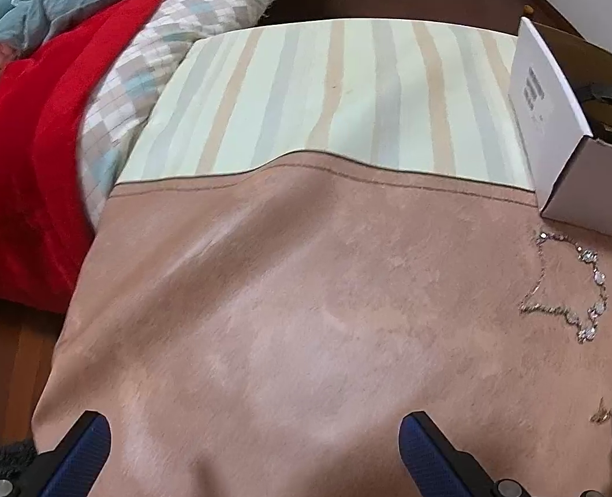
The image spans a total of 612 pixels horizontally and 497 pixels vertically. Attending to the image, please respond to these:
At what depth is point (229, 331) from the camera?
0.173 meters

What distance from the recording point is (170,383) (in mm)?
164

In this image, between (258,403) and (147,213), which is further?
(147,213)

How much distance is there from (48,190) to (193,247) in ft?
0.563

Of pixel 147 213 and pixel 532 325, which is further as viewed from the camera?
pixel 147 213

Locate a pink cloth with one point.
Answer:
(308, 352)

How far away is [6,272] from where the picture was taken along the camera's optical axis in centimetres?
35.8

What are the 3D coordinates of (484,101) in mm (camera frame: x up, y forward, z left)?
(114, 225, -135)

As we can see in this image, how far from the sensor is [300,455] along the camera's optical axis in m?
0.140

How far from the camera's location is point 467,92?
0.230 meters

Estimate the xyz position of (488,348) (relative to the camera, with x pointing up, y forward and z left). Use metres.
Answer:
(-0.044, 0.150, -0.090)

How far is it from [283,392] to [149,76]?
293 millimetres

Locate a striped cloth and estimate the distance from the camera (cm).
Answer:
(337,92), 24.6 cm

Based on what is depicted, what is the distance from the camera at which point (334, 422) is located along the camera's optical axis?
14.6 cm

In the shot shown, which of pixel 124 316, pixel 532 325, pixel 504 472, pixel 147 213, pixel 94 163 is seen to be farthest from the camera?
pixel 94 163

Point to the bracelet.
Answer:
(574, 288)

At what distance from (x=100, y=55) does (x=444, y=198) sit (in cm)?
32.7

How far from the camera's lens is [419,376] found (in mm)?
150

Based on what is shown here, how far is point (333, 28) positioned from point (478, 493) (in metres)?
0.357

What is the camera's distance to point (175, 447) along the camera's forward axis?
147 millimetres
